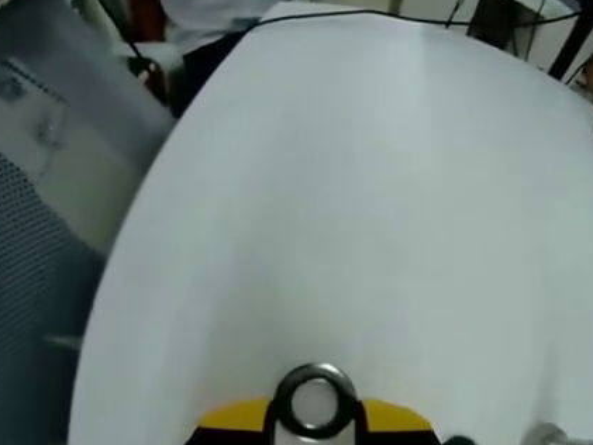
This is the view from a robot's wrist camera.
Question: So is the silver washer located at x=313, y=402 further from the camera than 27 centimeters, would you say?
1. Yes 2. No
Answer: 2

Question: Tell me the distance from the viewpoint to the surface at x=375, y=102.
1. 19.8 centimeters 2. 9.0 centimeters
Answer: 1

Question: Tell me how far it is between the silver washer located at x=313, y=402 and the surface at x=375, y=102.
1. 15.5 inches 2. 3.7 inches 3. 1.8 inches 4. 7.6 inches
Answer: 4

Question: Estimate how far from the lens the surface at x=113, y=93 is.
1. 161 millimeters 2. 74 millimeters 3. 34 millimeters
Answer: 1

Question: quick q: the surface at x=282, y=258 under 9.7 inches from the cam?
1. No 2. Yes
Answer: 2

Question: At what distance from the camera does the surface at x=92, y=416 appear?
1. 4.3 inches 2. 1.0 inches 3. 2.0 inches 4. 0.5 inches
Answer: 1

